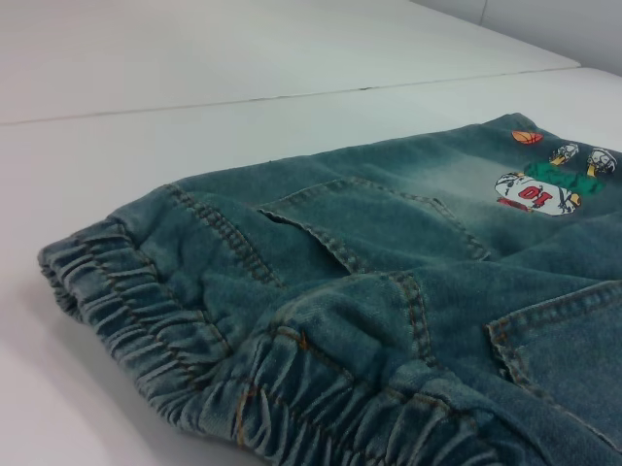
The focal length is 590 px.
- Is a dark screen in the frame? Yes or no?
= no
